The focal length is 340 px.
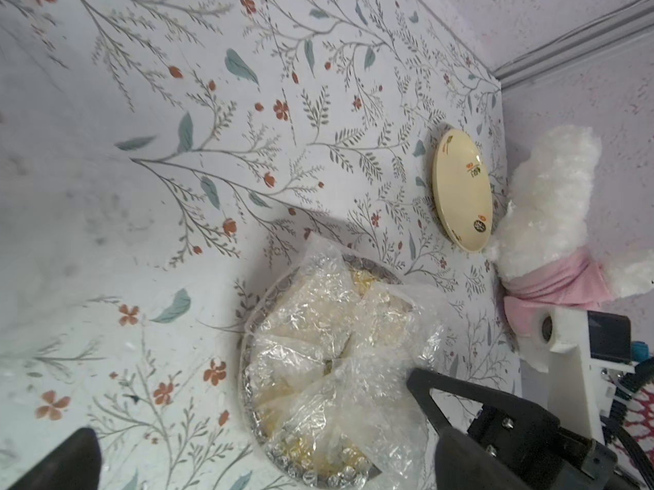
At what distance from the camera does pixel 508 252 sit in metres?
0.52

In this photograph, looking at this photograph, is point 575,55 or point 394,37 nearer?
point 394,37

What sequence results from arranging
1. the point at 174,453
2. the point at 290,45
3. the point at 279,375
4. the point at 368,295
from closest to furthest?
1. the point at 174,453
2. the point at 279,375
3. the point at 368,295
4. the point at 290,45

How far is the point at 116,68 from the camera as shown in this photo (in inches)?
7.50

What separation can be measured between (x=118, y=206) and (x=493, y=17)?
622 mm

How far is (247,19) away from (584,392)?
34.5 cm

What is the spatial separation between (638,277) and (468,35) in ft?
1.28

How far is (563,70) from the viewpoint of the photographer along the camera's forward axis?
2.175ft

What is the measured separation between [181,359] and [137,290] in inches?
1.89

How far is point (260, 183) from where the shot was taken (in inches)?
10.09

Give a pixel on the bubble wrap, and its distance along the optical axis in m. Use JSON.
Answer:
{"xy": [358, 328], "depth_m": 0.248}

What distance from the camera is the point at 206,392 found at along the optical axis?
0.21 m

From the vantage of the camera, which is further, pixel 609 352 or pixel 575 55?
pixel 575 55

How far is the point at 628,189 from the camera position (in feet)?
1.97

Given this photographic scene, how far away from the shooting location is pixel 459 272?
18.23 inches

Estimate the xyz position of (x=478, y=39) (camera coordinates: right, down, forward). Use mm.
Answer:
(241, -318, 621)

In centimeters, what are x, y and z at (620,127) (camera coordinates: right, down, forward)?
(44.3, -16.8, 61.5)

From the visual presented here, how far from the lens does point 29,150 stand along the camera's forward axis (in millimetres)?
155
